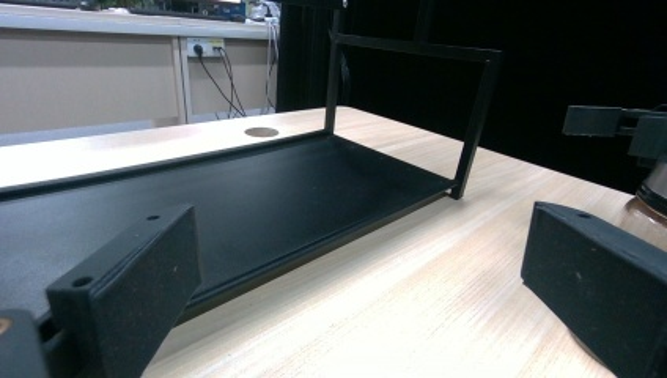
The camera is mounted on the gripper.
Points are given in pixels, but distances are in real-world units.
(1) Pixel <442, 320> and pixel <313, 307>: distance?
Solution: The vector from pixel <442, 320> to pixel <313, 307> has a length of 3.1 inches.
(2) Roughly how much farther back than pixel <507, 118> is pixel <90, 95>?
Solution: Along the optical axis, pixel <90, 95> lies beyond pixel <507, 118> by 12.6 inches.
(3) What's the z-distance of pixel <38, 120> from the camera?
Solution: From the lens, pixel <38, 120> is about 50.5 inches away.
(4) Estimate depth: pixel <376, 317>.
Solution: The range from the camera to pixel <376, 317> is 8.2 inches.
